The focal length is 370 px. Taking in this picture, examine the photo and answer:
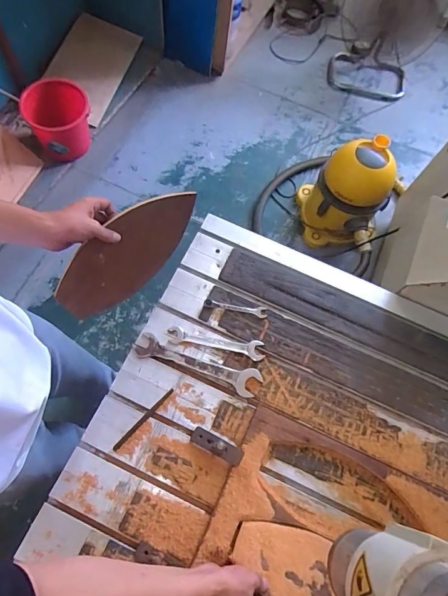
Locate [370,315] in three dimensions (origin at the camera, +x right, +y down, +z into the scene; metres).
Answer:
(0.311, 0.039, 0.806)

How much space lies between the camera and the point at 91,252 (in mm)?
626

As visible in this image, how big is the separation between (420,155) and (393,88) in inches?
18.62

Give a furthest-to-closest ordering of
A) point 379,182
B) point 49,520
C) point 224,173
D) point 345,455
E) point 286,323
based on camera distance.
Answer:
point 224,173 → point 379,182 → point 286,323 → point 345,455 → point 49,520

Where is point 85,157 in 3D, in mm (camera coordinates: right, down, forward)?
(-663, -668, 1787)

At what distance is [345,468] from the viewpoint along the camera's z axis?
68.2 cm

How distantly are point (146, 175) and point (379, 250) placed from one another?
111.8cm

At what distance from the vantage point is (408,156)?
2117 mm

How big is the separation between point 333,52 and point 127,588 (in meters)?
2.69

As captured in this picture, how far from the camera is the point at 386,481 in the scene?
26.38 inches

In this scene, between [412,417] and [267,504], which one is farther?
[412,417]

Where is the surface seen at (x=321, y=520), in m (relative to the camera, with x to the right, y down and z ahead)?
(0.170, 0.391, 0.647)

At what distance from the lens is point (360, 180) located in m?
1.50

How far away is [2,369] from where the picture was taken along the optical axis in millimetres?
421

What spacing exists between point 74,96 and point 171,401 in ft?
4.83

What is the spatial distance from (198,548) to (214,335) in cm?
37.3

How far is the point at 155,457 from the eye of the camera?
659mm

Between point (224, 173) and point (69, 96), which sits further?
point (224, 173)

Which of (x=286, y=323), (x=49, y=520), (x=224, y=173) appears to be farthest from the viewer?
(x=224, y=173)

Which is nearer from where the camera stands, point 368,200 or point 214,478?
point 214,478

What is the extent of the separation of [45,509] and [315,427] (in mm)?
495

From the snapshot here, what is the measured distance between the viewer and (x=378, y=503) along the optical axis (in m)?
0.67

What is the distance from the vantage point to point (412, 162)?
80.62 inches
